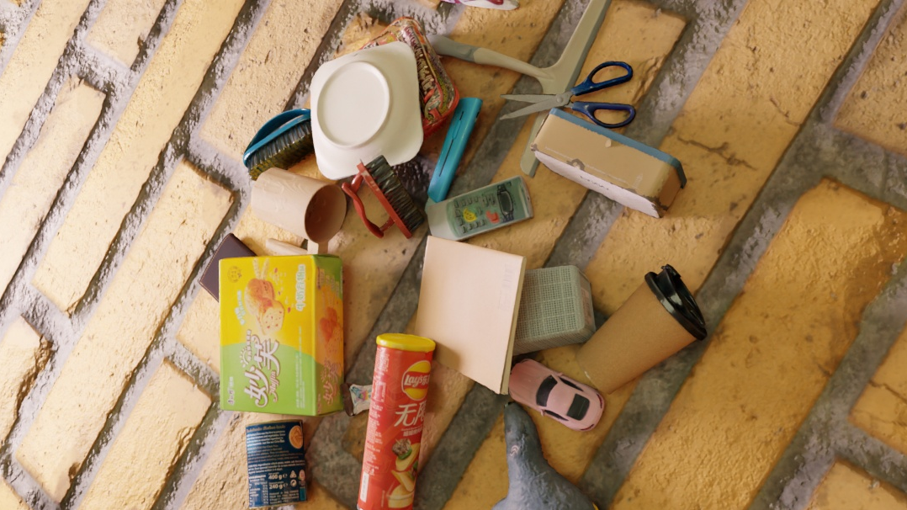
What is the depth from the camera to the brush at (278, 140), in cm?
110.8
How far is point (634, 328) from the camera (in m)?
0.80
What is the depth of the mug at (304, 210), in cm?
107.1
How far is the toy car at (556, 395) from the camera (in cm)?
90.1
